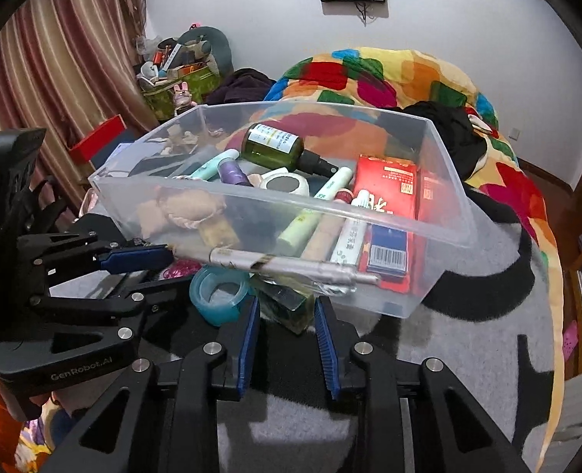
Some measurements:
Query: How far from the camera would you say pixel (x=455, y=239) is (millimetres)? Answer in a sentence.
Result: The estimated depth of pixel (x=455, y=239) from the camera is 73 millimetres.
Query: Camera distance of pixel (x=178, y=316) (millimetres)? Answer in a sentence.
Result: Along the camera's viewing axis, pixel (x=178, y=316) is 137 millimetres out.
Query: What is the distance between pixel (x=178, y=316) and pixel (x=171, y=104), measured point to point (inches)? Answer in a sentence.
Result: The 3D distance between pixel (x=178, y=316) and pixel (x=171, y=104) comes to 73.7 inches.
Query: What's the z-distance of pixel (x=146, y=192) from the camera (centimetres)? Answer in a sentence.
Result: The camera is separated from pixel (x=146, y=192) by 12.4 centimetres.
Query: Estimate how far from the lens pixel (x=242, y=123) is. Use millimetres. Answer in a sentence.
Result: Measured from the camera, pixel (x=242, y=123) is 241 millimetres away.
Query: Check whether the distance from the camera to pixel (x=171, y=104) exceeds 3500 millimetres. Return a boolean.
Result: false
